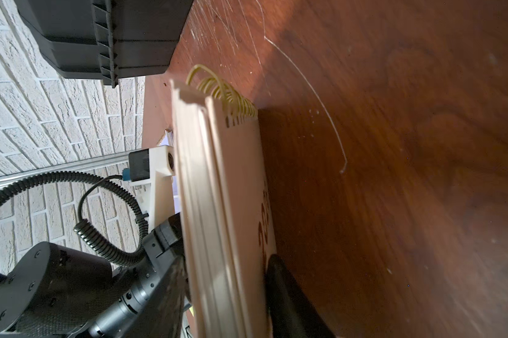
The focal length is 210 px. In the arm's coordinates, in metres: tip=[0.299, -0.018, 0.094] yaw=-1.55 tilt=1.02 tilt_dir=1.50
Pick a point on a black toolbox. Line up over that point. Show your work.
Black toolbox: at (103, 20)
Where the gripper would land: (338, 206)
Error right in the picture ≈ -0.229 m
Error up in the picture ≈ 0.120 m
Picture right, in the arm's axes = (cos(yaw), sin(yaw)) = (cos(-1.55), sin(-1.55)) = (0.021, -1.000)
Picture up, in the arm's axes = (-sin(yaw), cos(yaw)) = (1.000, 0.021)
Move = error right × picture right + error up × picture up = -0.229 × (0.021, -1.000) + 0.120 × (1.000, 0.021) = (0.115, 0.232) m
Target = tip + move = (0.299, -0.018) + (0.115, 0.232) = (0.414, 0.214) m
Length of the move = √(0.115² + 0.232²) = 0.259 m
Already lined up (within 0.02 m)? 0.259 ≥ 0.02, so no
